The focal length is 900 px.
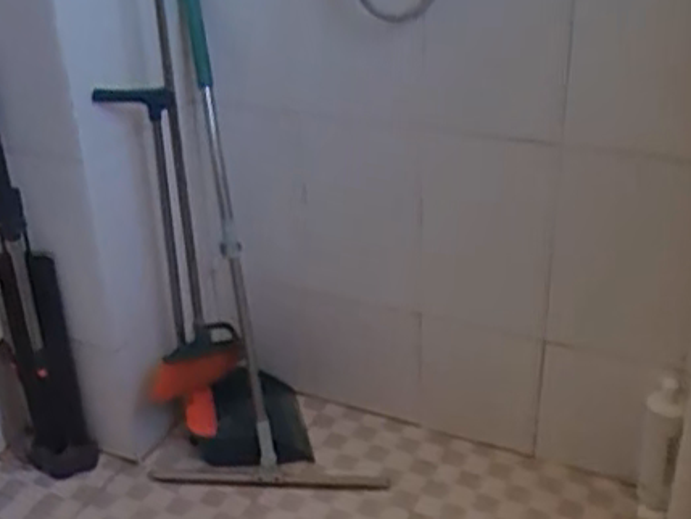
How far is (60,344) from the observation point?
1732 millimetres

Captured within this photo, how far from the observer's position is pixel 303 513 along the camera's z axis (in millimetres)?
1776

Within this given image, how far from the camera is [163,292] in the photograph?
1.746 meters

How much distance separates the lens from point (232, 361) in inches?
75.31

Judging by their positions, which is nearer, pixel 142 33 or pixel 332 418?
pixel 142 33

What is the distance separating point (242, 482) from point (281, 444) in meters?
0.118

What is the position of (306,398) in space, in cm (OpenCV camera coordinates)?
(-8.9, 32.0, 207.5)

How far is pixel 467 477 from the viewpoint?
1.825 metres

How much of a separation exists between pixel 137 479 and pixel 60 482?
0.521ft

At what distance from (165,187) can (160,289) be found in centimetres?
21.2

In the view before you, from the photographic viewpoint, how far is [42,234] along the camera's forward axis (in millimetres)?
1729

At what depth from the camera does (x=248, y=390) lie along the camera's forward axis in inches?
75.81

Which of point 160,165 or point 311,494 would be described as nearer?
point 160,165

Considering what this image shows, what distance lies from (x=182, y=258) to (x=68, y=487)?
0.548 meters

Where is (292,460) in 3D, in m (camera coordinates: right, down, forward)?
(-0.111, 0.417, 1.877)

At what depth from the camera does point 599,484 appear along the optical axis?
5.680ft

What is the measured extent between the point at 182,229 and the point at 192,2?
443 millimetres

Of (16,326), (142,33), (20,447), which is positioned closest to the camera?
(142,33)

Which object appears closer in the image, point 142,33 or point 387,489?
point 142,33

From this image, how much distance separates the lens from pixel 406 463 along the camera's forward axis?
185.4 cm

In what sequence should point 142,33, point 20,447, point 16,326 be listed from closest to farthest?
point 142,33, point 16,326, point 20,447

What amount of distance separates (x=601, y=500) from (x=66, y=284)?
1.099m

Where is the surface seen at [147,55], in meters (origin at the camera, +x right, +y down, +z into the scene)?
(-0.349, -0.358, 1.577)
